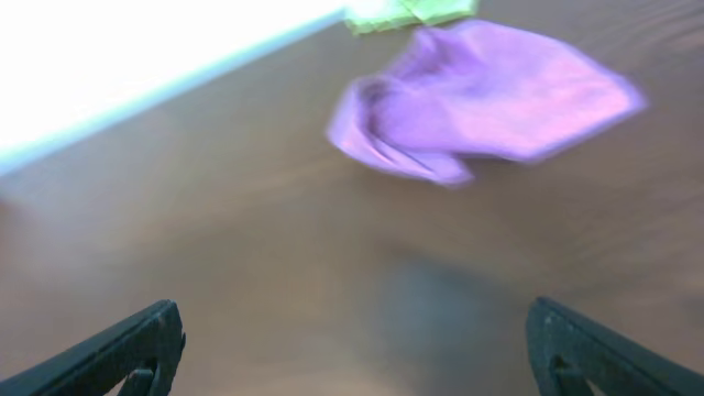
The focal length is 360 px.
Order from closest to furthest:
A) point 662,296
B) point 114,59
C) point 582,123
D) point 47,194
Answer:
point 662,296 → point 582,123 → point 47,194 → point 114,59

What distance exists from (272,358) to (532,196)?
21.4 cm

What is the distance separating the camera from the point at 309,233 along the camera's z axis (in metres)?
0.30

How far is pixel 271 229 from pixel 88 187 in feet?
1.06

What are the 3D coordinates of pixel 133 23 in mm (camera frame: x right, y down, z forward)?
(-319, -257, 525)

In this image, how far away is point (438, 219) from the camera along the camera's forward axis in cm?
26.7

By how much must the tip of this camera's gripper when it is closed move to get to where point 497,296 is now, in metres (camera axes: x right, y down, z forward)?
(0.091, 0.026, 0.123)

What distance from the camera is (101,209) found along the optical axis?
1.405ft

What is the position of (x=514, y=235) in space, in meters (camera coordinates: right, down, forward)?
(0.111, 0.026, 0.239)

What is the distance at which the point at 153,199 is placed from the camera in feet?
1.33

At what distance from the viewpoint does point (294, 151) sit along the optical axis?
0.38 meters

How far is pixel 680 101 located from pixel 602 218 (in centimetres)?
12.4

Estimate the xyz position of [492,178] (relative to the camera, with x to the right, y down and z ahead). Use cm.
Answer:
(11.0, -1.4, 27.4)

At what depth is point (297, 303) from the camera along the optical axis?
261 millimetres

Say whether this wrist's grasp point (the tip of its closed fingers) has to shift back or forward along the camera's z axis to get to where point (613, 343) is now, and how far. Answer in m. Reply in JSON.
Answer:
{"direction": "back", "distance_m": 0.027}

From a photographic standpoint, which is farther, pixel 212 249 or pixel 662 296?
pixel 212 249

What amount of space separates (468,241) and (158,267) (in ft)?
0.91

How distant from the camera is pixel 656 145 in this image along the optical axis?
0.808 feet

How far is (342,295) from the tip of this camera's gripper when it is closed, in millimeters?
162

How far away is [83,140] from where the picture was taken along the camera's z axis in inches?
22.81

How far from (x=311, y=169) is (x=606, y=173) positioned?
238 mm

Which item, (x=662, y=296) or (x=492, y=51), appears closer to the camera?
(x=662, y=296)

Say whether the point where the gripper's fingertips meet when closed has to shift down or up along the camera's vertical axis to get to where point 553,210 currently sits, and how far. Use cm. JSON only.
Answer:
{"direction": "up", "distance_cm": 2.5}

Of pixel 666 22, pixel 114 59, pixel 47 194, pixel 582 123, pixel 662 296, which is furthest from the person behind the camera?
pixel 114 59

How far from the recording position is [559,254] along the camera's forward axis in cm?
22.1

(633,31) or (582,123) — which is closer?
(582,123)

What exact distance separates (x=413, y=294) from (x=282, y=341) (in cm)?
9.6
